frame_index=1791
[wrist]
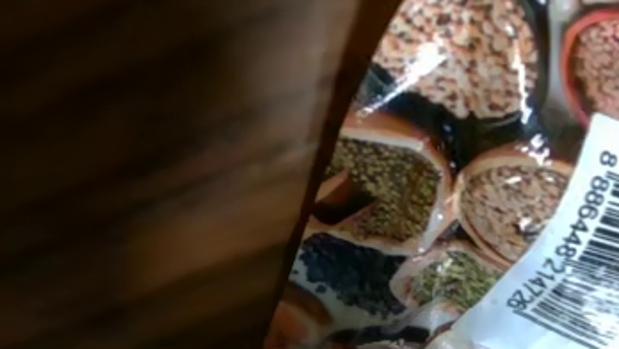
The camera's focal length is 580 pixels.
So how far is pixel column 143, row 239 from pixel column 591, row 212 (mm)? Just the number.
59
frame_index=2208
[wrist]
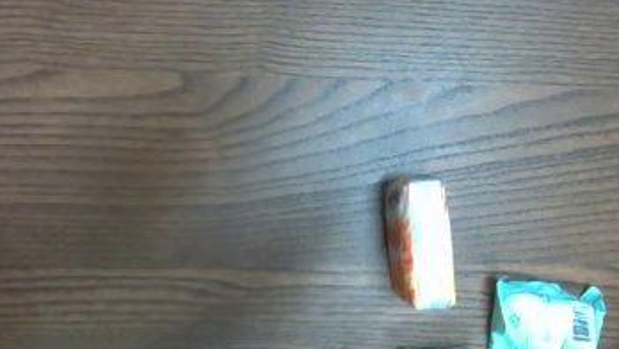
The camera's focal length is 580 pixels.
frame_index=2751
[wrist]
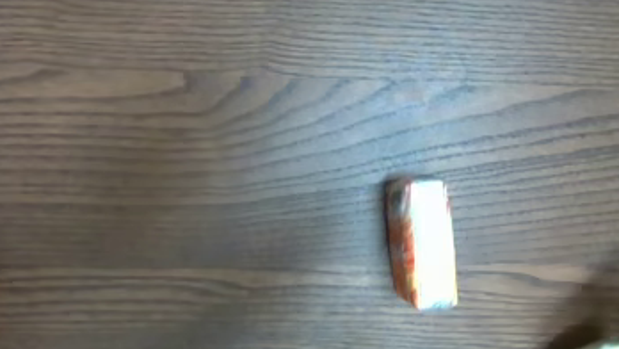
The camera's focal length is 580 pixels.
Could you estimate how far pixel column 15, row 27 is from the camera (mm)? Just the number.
367
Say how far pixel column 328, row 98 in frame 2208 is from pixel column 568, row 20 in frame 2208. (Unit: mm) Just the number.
171
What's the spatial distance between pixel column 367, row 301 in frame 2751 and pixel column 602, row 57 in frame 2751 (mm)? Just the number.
229
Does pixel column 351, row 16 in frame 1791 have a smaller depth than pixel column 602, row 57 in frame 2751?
Yes
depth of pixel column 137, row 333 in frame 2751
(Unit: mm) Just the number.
369
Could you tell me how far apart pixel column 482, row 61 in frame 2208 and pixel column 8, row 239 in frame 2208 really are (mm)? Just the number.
320
